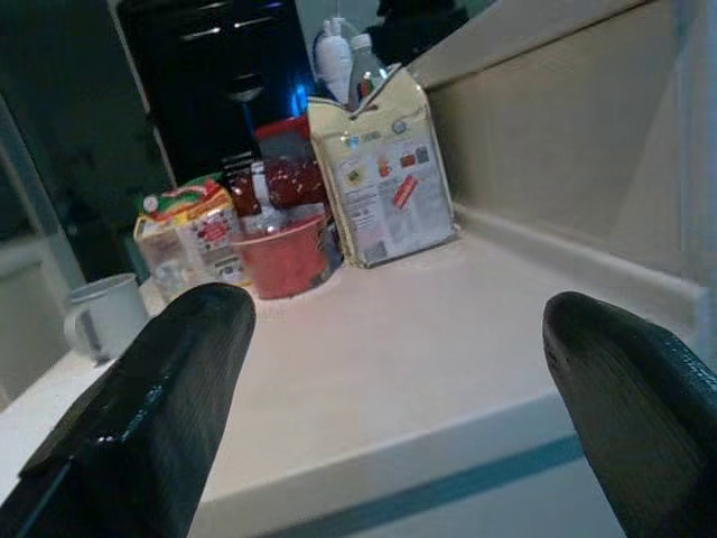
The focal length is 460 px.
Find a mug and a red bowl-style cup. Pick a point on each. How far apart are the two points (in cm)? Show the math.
Mug: pixel (108, 314), depth ≈ 50.5 cm
Red bowl-style cup: pixel (285, 262), depth ≈ 54.7 cm
Gap in the image plane ≈ 19.8 cm
Depth gap = 54.7 - 50.5 = 4.2 cm
Straight-line distance = √(gap in the image plane² + depth gap²) = √(19.8² + 4.2²) = 20.2 cm
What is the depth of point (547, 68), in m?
0.357
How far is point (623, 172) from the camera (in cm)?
30.3
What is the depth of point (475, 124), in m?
0.518
